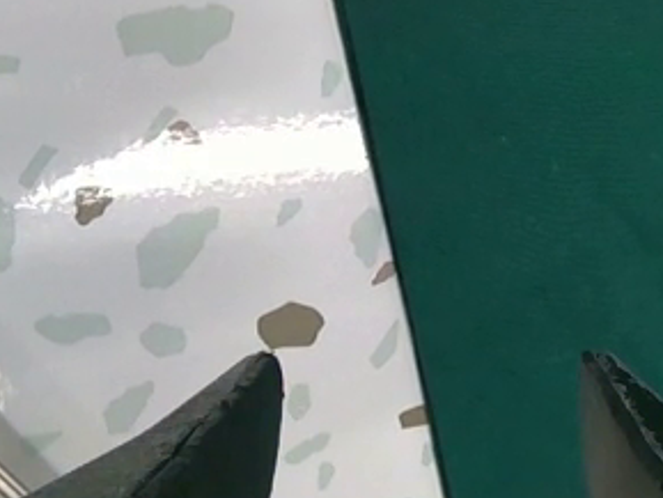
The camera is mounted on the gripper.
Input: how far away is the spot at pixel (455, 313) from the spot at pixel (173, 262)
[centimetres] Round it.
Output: 9
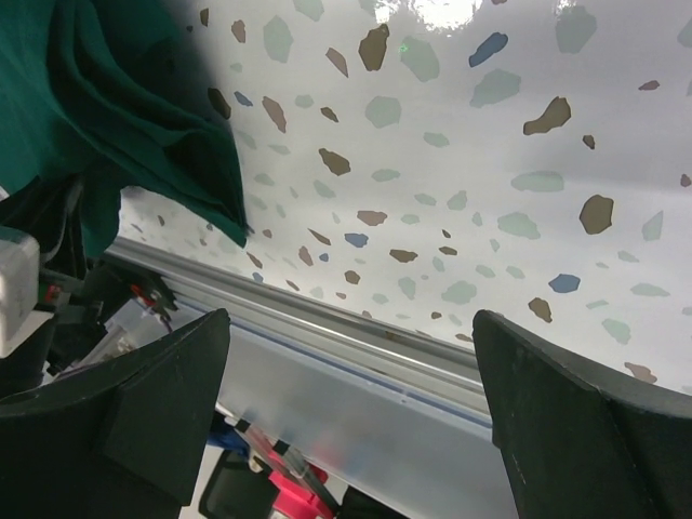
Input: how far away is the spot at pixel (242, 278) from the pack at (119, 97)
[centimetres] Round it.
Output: 21
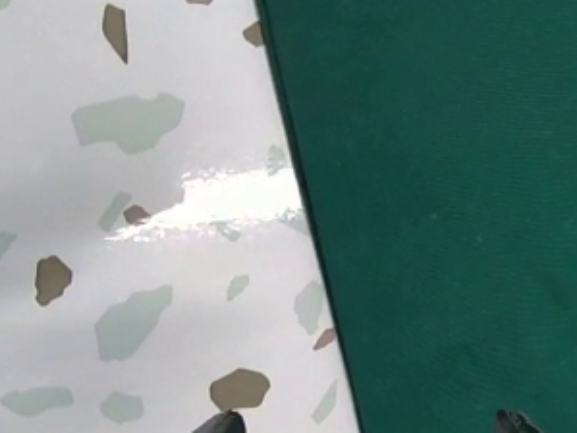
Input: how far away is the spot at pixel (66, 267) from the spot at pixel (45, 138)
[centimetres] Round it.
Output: 3
